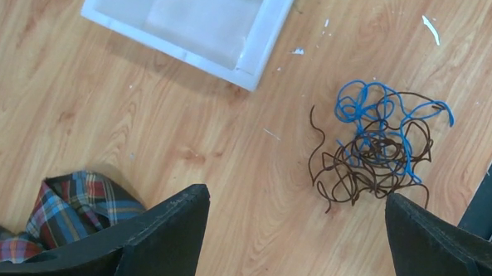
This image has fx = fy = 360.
If I nudge the gripper to the left, will it move toward the plaid cloth at column 82, row 204? Answer: yes
The white plastic bin at column 199, row 2 is where the plaid cloth at column 82, row 204 has to end up. Which way does it move, left or right? Answer: right
Does 20 centimeters of forward motion undershoot the white plastic bin at column 199, row 2, in terms of where the gripper's fingertips end up? Answer: yes
Is it true that advancing the gripper 7.3 centimeters would make its fingertips overshoot the plaid cloth at column 82, row 204? Answer: no
Relative to the photo, should the white plastic bin at column 199, row 2 be pushed down or up so it arrives at the plaid cloth at column 82, row 204? Answer: down
